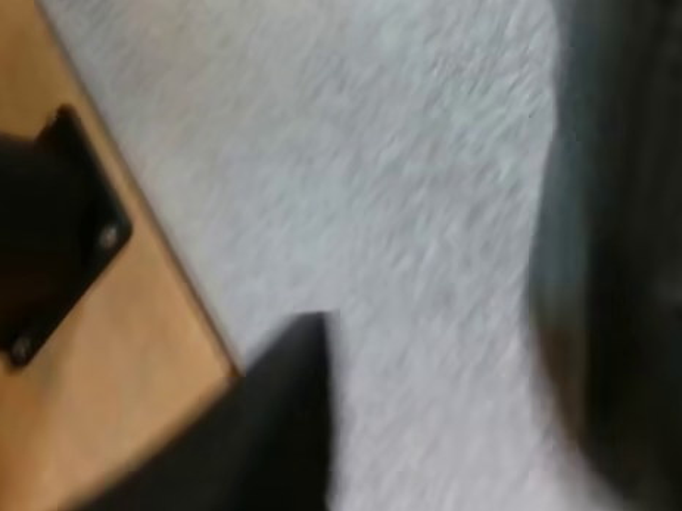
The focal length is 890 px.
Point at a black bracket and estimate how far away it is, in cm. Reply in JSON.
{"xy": [30, 246], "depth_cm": 33.9}
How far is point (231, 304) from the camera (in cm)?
31.5
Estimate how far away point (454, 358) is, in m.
0.26
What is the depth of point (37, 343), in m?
0.37
